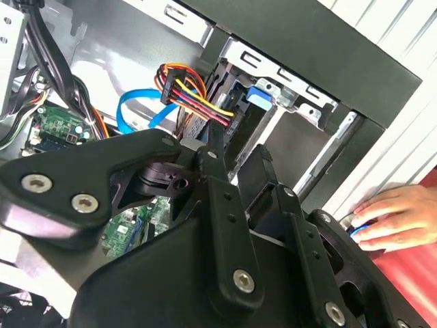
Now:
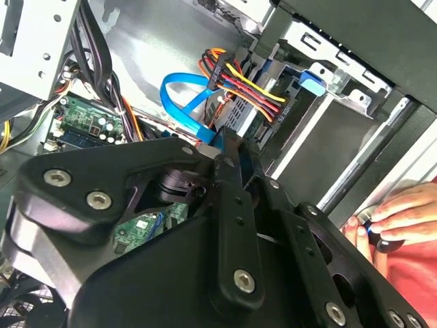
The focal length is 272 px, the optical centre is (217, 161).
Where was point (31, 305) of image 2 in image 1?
[10, 308]
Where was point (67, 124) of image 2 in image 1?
[46, 132]
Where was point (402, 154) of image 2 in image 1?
[353, 166]
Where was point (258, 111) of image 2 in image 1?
hidden
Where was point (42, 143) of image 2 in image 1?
[22, 150]
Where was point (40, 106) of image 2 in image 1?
[18, 115]
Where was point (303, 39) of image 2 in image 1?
[243, 58]
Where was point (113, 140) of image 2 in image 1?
hidden
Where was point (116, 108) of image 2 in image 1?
[86, 119]
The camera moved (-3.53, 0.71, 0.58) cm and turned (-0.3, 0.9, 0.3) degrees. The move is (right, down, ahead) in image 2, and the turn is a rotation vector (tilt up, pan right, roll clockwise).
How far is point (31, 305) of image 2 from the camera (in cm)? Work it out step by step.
In image 1: (10, 308)
Lens distortion: small
With the camera's turn undone = (10, 308) rotated by (0.3, -0.9, -0.3) degrees = (5, 309)
Shift in x = 5 − 31 = -26 px
Pixels from centre = 5 − 217 = -212 px
Depth = (focal length × move right − pixels from centre × move ahead) ÷ shift = (272 × (-3.53) − (-212) × 0.58) ÷ (-26) = (-960.16 − (-122.96)) ÷ (-26) = -837.2 ÷ (-26) = 32.2 cm
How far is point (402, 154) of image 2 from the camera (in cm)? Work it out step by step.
In image 1: (353, 166)
Lens distortion: small
With the camera's turn undone = (353, 166) rotated by (0.3, -0.9, -0.3) degrees = (348, 164)
Shift in x = 348 − 402 = -54 px
Pixels from centre = 348 − 217 = 131 px
Depth = (focal length × move right − pixels from centre × move ahead) ÷ shift = (272 × (-3.53) − 131 × 0.58) ÷ (-54) = (-960.16 − 75.98) ÷ (-54) = -1036.14 ÷ (-54) = 19.2 cm
